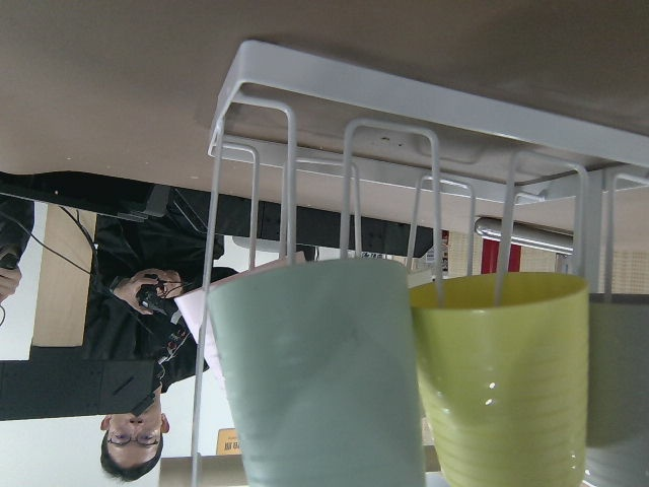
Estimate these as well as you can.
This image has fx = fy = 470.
### What's the distance to the spot at pixel column 196, row 310 from the camera position? Answer in a sentence.
The spot at pixel column 196, row 310 sits 24.2 centimetres from the camera.

### Let me check the distance from the spot at pixel column 183, row 32 to the spot at pixel column 278, row 46. Answer in a sentence.
As the crow flies, the spot at pixel column 183, row 32 to the spot at pixel column 278, row 46 is 3.3 centimetres.

### Depth-wise, the spot at pixel column 392, row 143 or the spot at pixel column 183, row 32: which comes first? Answer in a sentence.
In the depth comparison of the spot at pixel column 392, row 143 and the spot at pixel column 183, row 32, the closer one is the spot at pixel column 183, row 32.

### Tell me the distance from the camera to the spot at pixel column 564, row 293. Answer in a sentence.
Relative to the camera, the spot at pixel column 564, row 293 sits at a depth of 19.7 centimetres.

